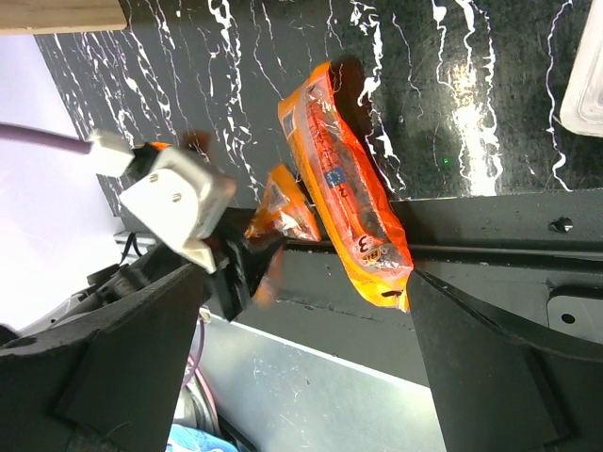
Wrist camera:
The forward distance from the fingertips along the approach axis to the orange razor packet @ (367, 235) is 7.9 cm.
For the fingers to line up with the orange razor packet @ (367, 235), the hand should shift 4.5 cm right.
